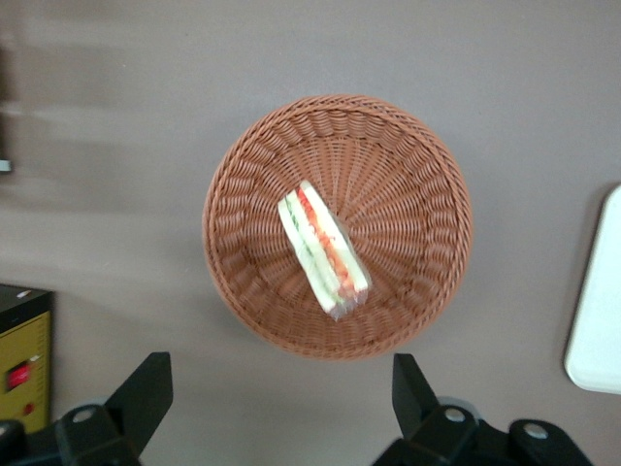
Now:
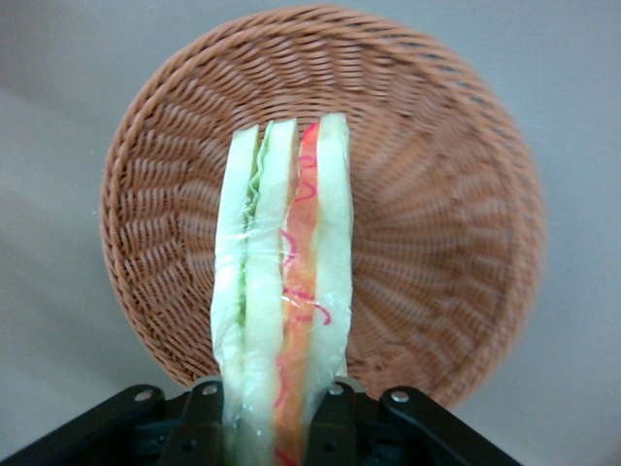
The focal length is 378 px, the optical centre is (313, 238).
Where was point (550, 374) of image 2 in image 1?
[506, 254]
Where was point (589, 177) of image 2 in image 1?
[472, 134]
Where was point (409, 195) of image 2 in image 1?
[382, 180]
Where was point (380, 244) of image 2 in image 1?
[377, 215]
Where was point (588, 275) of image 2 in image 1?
[498, 187]
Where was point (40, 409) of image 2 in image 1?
[182, 436]
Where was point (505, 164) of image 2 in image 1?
[424, 142]
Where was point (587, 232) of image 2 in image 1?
[486, 163]
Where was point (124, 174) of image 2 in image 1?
[215, 228]
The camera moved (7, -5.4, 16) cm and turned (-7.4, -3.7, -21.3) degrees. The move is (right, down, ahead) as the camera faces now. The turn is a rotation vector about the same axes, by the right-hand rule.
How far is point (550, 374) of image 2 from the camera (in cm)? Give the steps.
Same point in image 1: (506, 254)
Lens distortion: small
Without the rotation = (506, 254) rotated by (7.4, 3.7, 21.3) degrees = (525, 281)
Disparity in y = 281 − 374 = -93 px
Pixels from centre = 281 − 238 = 43 px
Depth = (focal length × move down − pixels from centre × move ahead) ÷ disparity = (378 × (-5.4) − 43 × 16) ÷ (-93) = (-2041.2 − 688) ÷ (-93) = -2729.2 ÷ (-93) = 29.3 cm
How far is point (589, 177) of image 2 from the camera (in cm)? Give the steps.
Same point in image 1: (472, 134)
Lens distortion: small
Without the rotation = (472, 134) rotated by (7.4, 3.7, 21.3) degrees = (546, 152)
Disparity in x = 546 − 589 = -43 px
Pixels from centre = 546 − 313 = 233 px
Depth = (focal length × move right − pixels from centre × move ahead) ÷ disparity = (378 × 7 − 233 × 16) ÷ (-43) = (2646 − 3728) ÷ (-43) = -1082 ÷ (-43) = 25.2 cm
